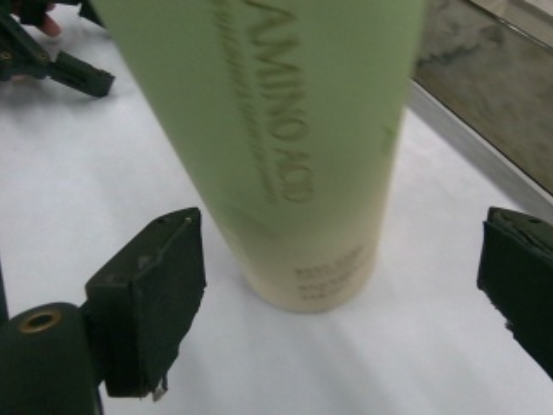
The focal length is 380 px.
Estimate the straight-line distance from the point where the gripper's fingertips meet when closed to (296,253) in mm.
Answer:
28

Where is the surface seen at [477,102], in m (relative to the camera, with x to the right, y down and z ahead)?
(0.128, -0.066, 0.227)

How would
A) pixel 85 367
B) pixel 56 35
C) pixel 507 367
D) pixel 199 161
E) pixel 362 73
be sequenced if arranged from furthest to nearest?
pixel 56 35 → pixel 507 367 → pixel 199 161 → pixel 362 73 → pixel 85 367

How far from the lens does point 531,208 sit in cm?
21.0

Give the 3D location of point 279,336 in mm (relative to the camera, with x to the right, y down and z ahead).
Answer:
(2, 67, 195)

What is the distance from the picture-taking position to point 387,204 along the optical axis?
0.741 feet

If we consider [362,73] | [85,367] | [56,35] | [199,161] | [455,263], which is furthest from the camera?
[56,35]

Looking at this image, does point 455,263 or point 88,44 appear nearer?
point 455,263

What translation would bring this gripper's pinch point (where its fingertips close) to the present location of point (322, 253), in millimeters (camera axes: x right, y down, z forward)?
(-1, 11, 27)

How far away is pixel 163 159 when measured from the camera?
27.2 centimetres

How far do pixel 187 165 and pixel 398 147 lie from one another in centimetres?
17.5

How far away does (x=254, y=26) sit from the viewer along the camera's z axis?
6.3 centimetres

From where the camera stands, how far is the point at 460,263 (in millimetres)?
199

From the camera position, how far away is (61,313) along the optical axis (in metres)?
0.066

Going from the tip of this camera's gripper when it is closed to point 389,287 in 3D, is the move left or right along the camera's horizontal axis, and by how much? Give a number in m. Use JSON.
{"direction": "right", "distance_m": 0.043}

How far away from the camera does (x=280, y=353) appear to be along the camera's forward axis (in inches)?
7.48

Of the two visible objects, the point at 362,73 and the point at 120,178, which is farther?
the point at 120,178

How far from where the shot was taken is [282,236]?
0.407 ft

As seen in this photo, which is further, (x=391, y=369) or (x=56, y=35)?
(x=56, y=35)

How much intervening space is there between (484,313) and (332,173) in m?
0.140

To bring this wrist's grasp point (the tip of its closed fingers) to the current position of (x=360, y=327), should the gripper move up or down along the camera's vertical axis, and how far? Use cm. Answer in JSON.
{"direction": "down", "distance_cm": 5.6}

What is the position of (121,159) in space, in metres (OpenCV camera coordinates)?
(-0.109, -0.034, 0.278)

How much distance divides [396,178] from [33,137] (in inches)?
10.72

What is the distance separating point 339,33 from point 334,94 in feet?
0.045

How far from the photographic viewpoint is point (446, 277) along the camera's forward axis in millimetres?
197

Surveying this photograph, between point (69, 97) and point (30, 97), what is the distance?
0.036 meters

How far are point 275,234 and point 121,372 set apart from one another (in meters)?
0.064
